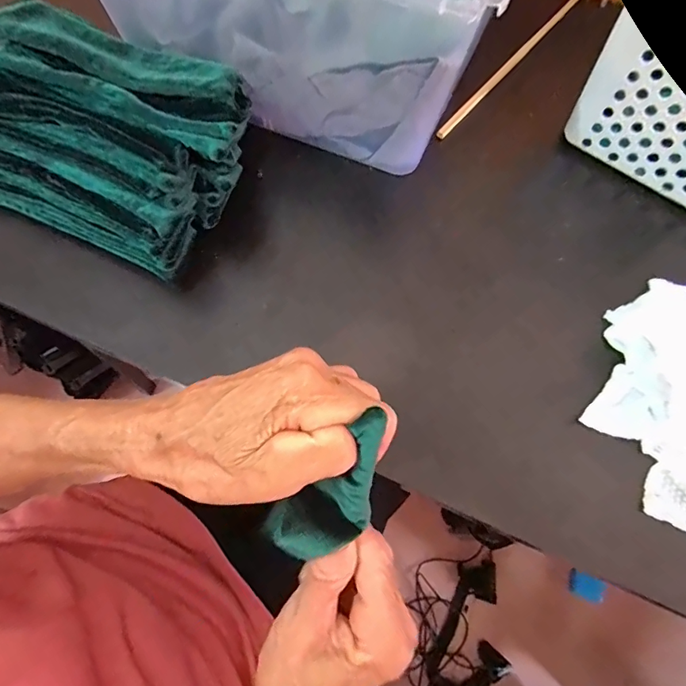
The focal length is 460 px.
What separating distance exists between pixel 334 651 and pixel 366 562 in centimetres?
4.3

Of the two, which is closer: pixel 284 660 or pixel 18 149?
pixel 284 660

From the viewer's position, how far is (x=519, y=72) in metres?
0.426

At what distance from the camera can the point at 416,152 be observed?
358 mm

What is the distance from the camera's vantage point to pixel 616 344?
322 millimetres

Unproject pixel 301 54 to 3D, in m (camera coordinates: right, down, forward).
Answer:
(-0.029, -0.187, 0.310)

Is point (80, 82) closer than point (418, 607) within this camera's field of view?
Yes

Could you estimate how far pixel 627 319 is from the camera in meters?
0.329

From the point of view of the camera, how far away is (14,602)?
0.809ft

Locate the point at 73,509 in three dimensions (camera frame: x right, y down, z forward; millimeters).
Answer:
(-233, 144, 372)

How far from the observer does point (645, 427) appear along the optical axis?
30.3 cm

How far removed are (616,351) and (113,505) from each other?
41.6 centimetres

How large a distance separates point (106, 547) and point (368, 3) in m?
0.427

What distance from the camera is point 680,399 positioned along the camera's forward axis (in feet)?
1.001

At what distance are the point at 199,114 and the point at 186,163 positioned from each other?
0.032 meters

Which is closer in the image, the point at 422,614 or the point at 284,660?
the point at 284,660

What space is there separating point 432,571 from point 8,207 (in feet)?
3.113

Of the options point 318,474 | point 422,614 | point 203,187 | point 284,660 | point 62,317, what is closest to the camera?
point 318,474

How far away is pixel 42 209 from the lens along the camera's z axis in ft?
1.073

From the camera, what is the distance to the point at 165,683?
281mm

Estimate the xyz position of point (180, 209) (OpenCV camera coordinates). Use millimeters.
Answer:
(-103, -82, 285)

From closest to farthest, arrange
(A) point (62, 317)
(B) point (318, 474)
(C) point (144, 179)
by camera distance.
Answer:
(B) point (318, 474) → (C) point (144, 179) → (A) point (62, 317)
